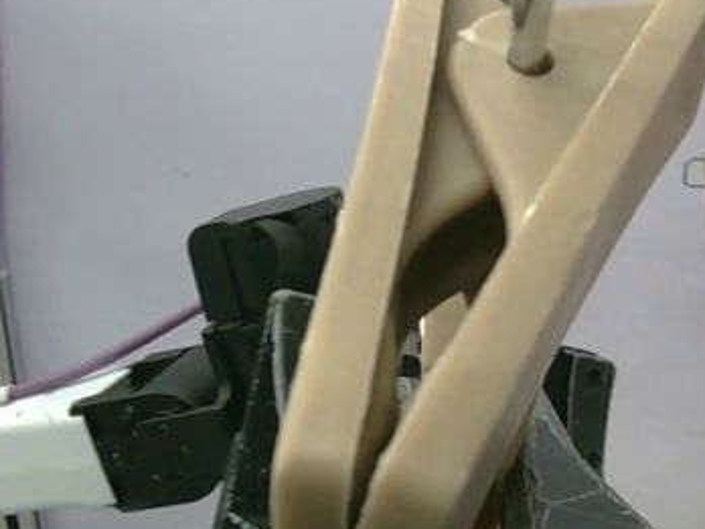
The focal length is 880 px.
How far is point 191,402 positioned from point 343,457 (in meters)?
0.346

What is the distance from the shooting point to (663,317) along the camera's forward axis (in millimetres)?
719

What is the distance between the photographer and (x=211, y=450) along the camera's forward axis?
40.0 centimetres

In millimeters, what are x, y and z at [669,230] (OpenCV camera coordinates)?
(263, -29, 699)

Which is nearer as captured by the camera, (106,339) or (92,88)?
(92,88)

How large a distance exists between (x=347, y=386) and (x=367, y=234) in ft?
0.053

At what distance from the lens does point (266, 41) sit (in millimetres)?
706

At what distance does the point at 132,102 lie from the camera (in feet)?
2.406

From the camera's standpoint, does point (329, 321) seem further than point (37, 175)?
No

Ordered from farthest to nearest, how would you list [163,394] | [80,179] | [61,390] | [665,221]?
[80,179] > [665,221] > [61,390] > [163,394]

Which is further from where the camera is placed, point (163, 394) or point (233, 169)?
point (233, 169)

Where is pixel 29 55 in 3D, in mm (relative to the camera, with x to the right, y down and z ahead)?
(-249, -163, 735)

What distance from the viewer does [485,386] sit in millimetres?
69

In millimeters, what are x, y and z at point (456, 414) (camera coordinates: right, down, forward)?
(8, 12, 68)

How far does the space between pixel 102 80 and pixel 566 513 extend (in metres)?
0.702

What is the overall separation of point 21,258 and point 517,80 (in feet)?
2.441

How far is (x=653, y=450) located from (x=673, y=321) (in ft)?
0.407

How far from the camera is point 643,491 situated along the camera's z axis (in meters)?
0.764

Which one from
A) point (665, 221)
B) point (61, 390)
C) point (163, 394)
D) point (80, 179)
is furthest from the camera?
point (80, 179)

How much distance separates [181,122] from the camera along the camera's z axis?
2.401ft

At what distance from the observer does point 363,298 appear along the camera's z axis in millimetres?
76

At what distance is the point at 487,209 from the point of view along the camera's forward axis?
0.292 ft

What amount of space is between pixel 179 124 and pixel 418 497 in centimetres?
69.5
